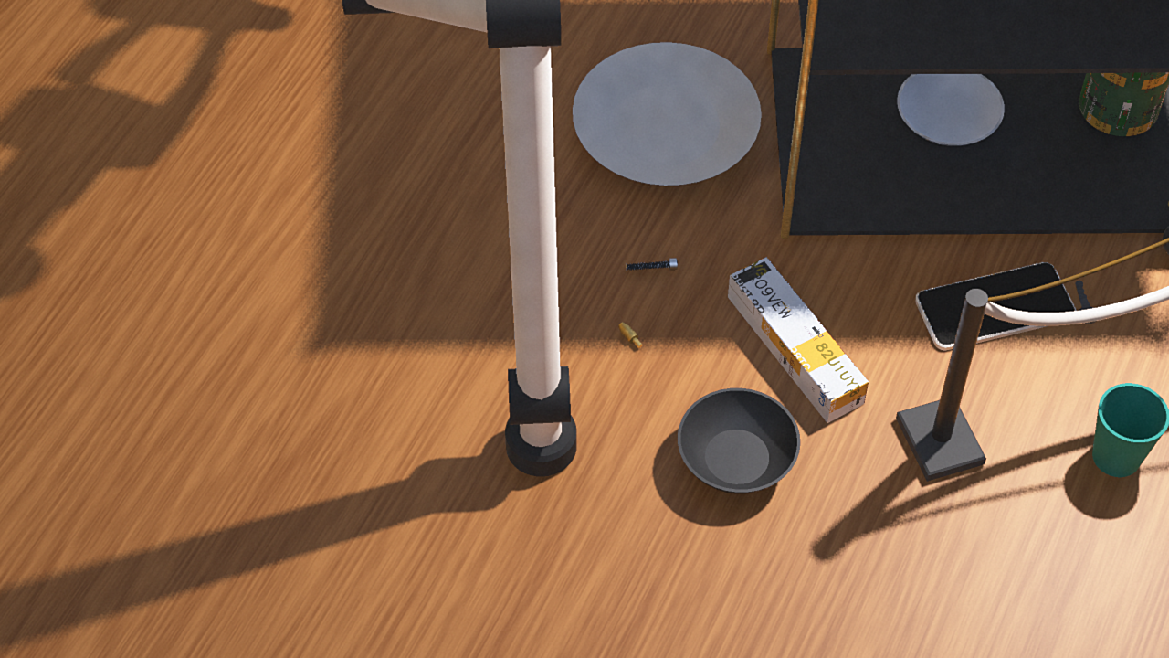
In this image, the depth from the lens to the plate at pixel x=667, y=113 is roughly 2.24 meters.
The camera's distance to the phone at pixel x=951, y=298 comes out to 2.09 meters.
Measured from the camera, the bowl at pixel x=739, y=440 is 2.00 meters away.
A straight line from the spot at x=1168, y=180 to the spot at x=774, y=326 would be 0.48 meters long.
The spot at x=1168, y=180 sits 2.18 meters from the camera.
